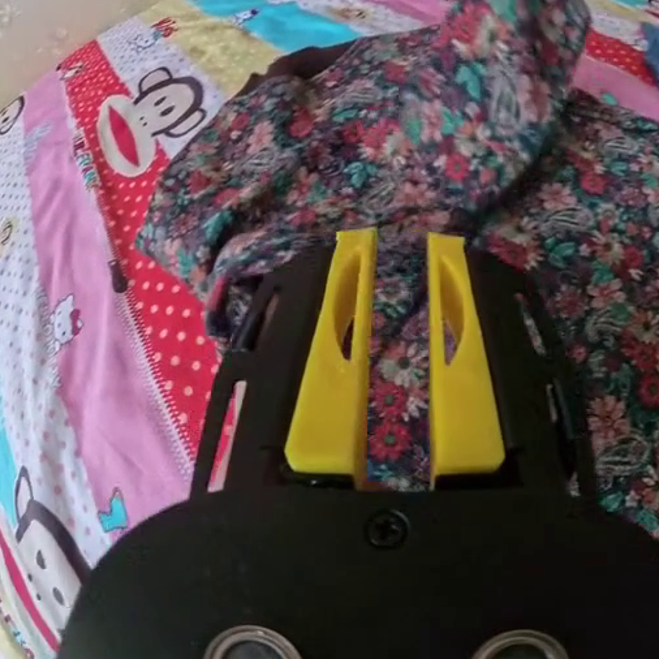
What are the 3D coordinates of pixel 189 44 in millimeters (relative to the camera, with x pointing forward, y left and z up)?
(426, 233, 401)

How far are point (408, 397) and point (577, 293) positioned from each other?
13.0 centimetres

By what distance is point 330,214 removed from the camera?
0.256m

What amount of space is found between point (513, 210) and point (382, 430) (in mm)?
176

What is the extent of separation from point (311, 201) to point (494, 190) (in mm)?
134

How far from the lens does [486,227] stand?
23.1 cm

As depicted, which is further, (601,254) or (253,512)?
(601,254)

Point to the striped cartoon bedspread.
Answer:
(73, 388)

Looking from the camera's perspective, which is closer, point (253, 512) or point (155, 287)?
point (253, 512)

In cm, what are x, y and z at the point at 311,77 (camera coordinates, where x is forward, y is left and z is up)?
(32.9, 2.8, 25.9)

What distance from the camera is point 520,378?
0.243 feet

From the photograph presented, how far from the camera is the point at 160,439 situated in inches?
9.94

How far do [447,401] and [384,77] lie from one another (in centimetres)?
33.6

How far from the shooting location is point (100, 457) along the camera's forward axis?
0.258 meters

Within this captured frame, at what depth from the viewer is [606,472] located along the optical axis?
173 mm

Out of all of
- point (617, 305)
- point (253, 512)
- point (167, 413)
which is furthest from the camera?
point (167, 413)

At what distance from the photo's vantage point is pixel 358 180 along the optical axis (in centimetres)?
26.1

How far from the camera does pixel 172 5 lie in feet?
1.631
